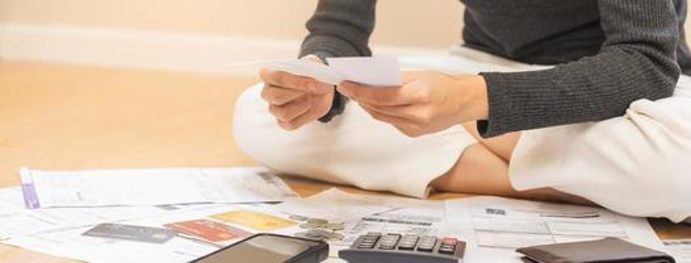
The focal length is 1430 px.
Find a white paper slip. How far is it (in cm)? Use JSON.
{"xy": [150, 187], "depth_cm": 151.5}
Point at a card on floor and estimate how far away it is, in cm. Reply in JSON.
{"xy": [130, 233], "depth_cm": 132.1}
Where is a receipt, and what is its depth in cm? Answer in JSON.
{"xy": [339, 70], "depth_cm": 121.2}
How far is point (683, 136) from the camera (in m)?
1.378
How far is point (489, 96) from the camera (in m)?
1.331
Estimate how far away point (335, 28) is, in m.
1.606
